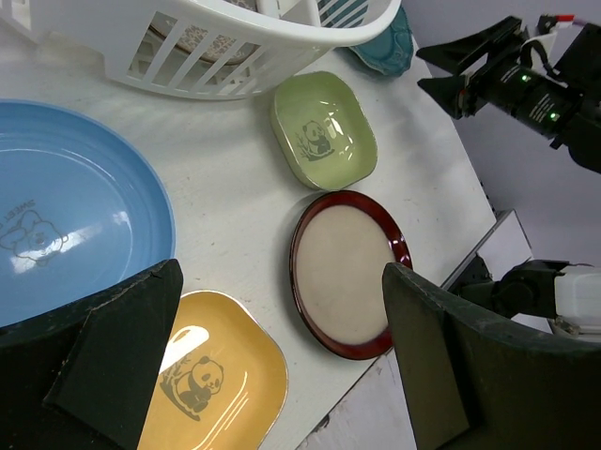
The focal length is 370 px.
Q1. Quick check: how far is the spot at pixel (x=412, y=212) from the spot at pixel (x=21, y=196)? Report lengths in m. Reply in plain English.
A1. Roughly 0.483 metres in a straight line.

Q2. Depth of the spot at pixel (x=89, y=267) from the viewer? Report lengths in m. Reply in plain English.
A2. Looks like 0.294 metres.

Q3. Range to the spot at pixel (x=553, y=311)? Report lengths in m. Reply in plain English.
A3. It's about 0.461 metres away.

